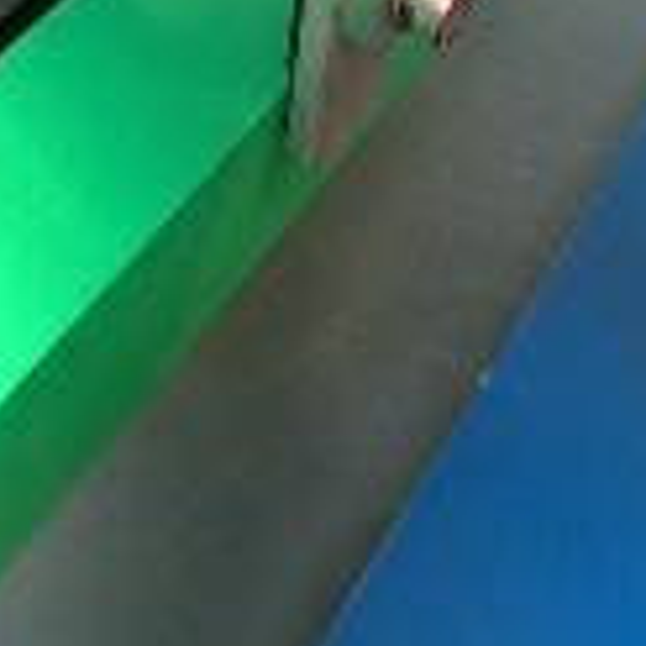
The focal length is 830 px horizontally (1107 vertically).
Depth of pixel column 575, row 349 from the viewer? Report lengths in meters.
0.119 m
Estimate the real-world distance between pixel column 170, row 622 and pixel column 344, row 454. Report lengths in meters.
0.037 m
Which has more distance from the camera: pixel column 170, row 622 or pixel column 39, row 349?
Pixel column 170, row 622
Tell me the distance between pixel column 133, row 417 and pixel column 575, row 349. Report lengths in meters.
0.072 m
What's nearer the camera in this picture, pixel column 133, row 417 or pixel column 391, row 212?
Pixel column 133, row 417
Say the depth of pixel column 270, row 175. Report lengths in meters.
0.138 m
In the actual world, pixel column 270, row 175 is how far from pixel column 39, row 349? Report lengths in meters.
0.048 m
